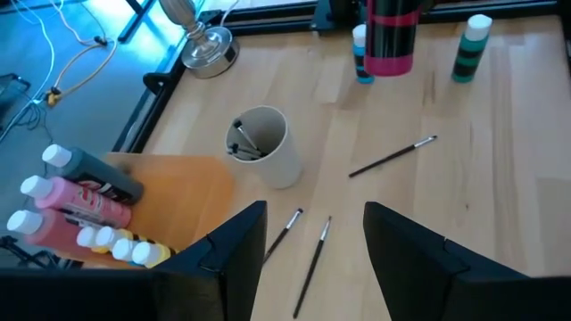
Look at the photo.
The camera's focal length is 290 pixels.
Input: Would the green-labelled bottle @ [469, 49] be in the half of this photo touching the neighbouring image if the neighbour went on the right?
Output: Yes.
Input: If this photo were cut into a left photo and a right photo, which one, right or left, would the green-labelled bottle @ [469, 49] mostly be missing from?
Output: Left.
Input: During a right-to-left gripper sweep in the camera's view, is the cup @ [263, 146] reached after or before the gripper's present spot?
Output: After.
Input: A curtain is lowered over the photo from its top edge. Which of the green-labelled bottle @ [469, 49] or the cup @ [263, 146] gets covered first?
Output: The green-labelled bottle.
